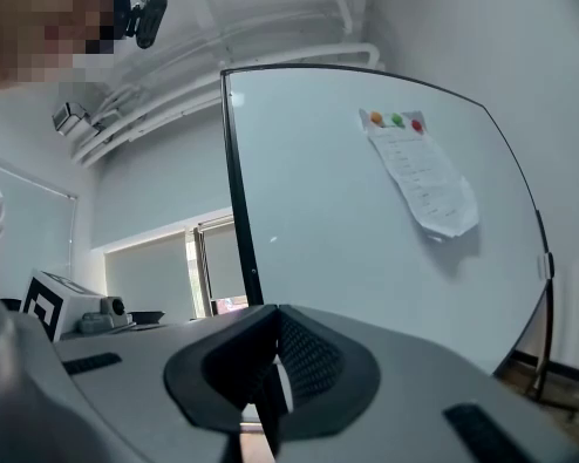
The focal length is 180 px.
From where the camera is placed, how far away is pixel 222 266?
1427mm

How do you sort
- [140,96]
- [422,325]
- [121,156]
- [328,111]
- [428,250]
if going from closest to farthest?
[422,325] < [428,250] < [328,111] < [140,96] < [121,156]

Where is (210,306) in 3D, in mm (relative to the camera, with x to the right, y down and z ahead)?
(-663, 649, 1364)

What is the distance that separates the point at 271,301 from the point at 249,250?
0.241ft

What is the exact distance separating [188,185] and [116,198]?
1.010 metres

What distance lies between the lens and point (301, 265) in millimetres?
235

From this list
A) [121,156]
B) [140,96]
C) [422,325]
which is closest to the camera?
[422,325]

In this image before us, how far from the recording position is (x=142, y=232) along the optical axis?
4.362ft

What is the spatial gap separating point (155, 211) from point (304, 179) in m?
1.670

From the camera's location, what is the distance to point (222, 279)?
1.410 metres

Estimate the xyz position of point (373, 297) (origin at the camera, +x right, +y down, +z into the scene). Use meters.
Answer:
(0.121, 0.095, 0.238)

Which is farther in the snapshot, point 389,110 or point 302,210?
point 389,110

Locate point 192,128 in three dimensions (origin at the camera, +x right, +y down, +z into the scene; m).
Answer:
(-0.989, -1.067, 1.498)

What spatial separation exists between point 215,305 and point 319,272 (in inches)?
57.18

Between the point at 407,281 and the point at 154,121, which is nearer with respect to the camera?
the point at 407,281

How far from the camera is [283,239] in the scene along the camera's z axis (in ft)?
0.783

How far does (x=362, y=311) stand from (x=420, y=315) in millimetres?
112

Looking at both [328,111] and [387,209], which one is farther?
[328,111]

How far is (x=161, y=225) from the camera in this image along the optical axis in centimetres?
133.3

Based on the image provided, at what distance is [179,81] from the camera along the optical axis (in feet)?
4.543

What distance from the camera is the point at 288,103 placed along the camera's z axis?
0.297 m

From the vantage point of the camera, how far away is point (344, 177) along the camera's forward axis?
0.273 m

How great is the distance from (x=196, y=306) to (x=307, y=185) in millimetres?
1558
